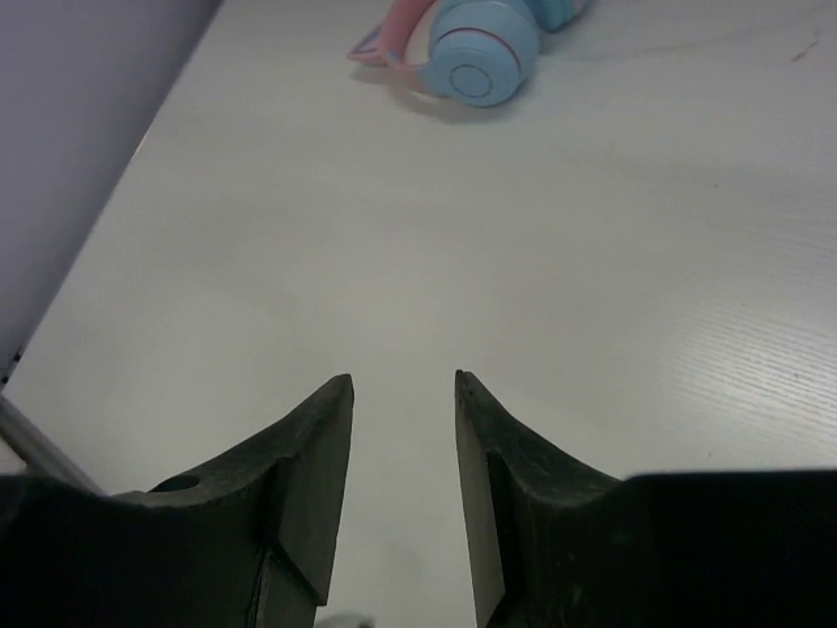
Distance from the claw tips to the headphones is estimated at 0.30 meters.
